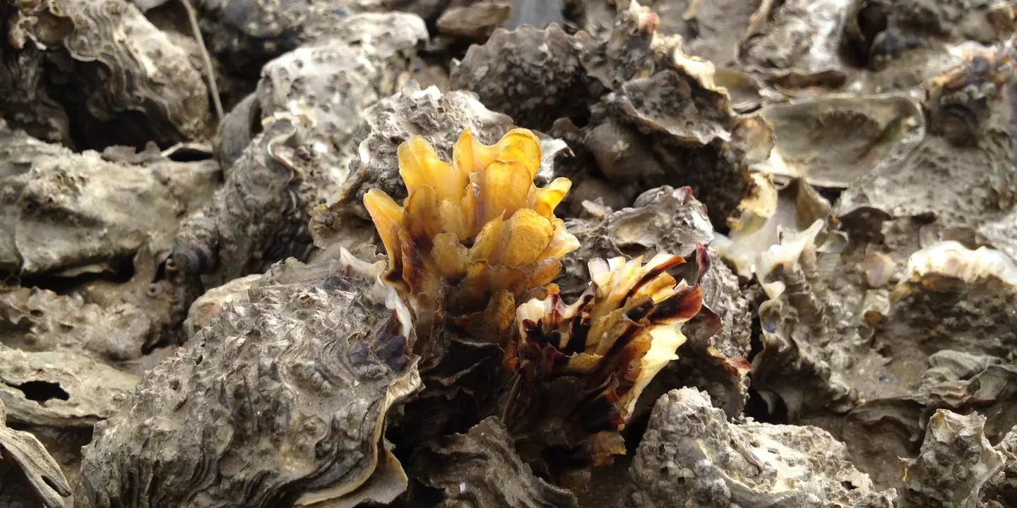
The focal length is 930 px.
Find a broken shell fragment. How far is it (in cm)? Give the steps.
Position in the image: (595, 355)
Edges: (526, 440), (674, 257)
Size in the image = √((674 − 526)² + (440 − 257)²) = 235 px
Real size ≈ 5.0 cm
Depth = focal length × real size ÷ size in the image = 930 × 5.0 ÷ 235 = 19.8 cm
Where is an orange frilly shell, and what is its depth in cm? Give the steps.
Position in the image: (472, 224)
Edges: (385, 246), (568, 191)
Size in the image = √((568 − 385)² + (246 − 191)²) = 191 px
Real size ≈ 4.0 cm
Depth = focal length × real size ÷ size in the image = 930 × 4.0 ÷ 191 = 19.5 cm
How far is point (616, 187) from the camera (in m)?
0.290
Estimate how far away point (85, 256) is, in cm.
29.4
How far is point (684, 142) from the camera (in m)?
0.276
